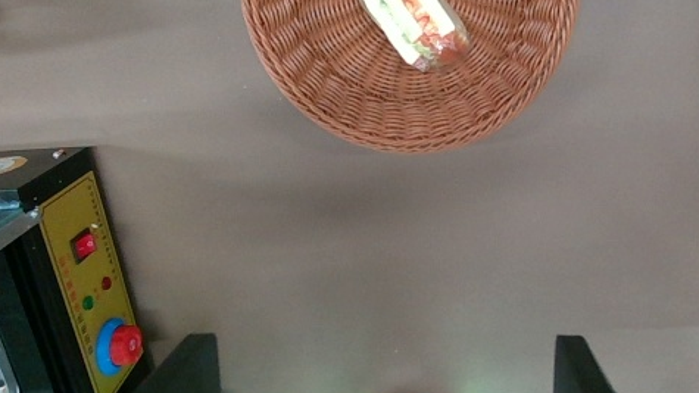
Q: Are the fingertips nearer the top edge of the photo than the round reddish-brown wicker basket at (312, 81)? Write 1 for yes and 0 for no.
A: 0
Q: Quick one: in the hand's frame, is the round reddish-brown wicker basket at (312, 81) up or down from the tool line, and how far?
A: up: 2.5 in
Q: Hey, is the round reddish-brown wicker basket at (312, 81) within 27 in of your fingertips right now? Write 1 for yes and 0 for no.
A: 1
